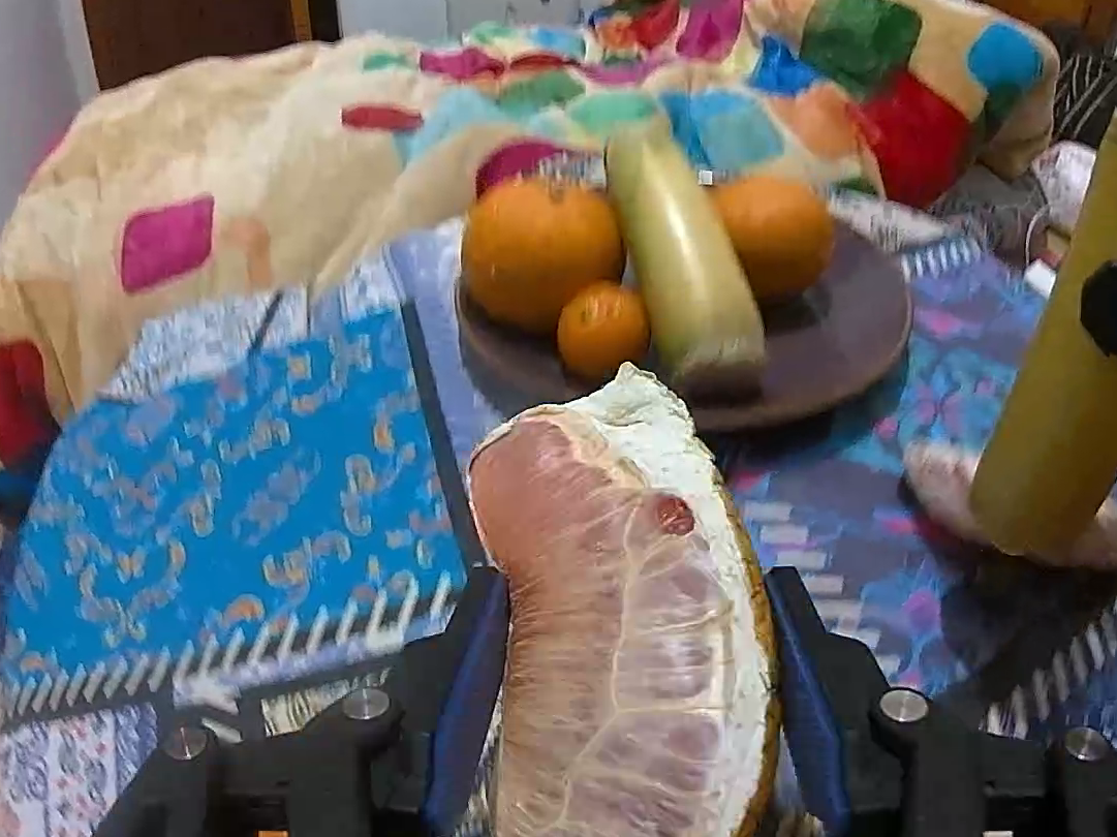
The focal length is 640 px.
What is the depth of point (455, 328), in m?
0.27
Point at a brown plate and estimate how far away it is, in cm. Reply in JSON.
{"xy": [854, 334], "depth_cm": 25.1}
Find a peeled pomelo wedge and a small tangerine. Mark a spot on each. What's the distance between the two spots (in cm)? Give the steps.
Peeled pomelo wedge: at (624, 686), depth ~ 10.0 cm
Small tangerine: at (601, 331), depth ~ 21.8 cm
Gap across the image ~ 7.7 cm
Depth gap = 21.8 - 10.0 = 11.8 cm
Distance = sqrt(gap across the image**2 + depth gap**2) = sqrt(7.7**2 + 11.8**2) = 14.1 cm
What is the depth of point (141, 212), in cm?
39.7
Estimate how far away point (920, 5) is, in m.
0.57
